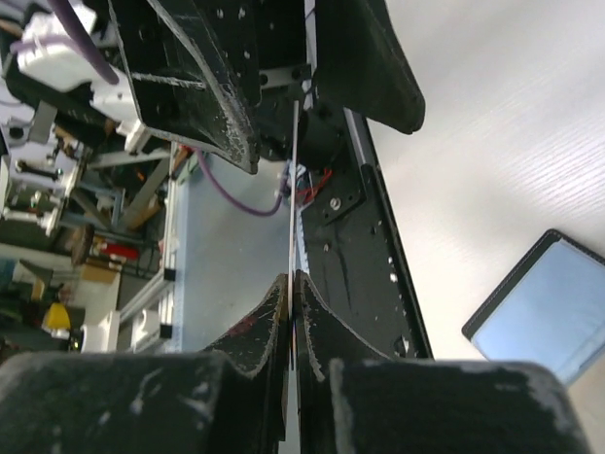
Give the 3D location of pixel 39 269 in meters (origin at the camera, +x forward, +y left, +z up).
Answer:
(3.723, 2.595, -0.423)

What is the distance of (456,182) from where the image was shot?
1.131 ft

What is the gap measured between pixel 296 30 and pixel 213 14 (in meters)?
0.050

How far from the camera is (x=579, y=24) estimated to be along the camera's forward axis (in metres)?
0.296

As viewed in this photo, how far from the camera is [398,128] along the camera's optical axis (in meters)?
0.158

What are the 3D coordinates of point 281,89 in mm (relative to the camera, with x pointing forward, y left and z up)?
(207, 11, 74)

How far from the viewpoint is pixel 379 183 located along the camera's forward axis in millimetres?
427

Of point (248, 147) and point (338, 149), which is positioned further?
point (338, 149)

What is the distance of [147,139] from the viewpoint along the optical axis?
53.06 inches

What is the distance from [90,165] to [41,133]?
2433mm

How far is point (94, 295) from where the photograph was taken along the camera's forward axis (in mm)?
4081

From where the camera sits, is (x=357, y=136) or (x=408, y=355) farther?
(x=357, y=136)

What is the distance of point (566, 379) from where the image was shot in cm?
23.4

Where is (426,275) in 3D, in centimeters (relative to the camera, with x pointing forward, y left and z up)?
(34.4, -11.2, -4.4)

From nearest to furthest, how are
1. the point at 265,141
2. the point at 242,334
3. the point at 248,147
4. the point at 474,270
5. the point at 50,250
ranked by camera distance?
1. the point at 242,334
2. the point at 248,147
3. the point at 474,270
4. the point at 265,141
5. the point at 50,250

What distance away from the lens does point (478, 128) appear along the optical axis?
0.342 meters

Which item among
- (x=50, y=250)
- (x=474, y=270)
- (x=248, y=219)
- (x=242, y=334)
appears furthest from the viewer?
(x=50, y=250)

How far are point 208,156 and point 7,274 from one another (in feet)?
12.602

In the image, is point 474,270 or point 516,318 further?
point 474,270

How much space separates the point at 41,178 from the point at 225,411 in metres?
3.237

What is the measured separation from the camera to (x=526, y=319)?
0.262 metres

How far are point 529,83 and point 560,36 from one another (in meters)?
0.040

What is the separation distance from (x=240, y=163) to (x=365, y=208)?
30.6cm
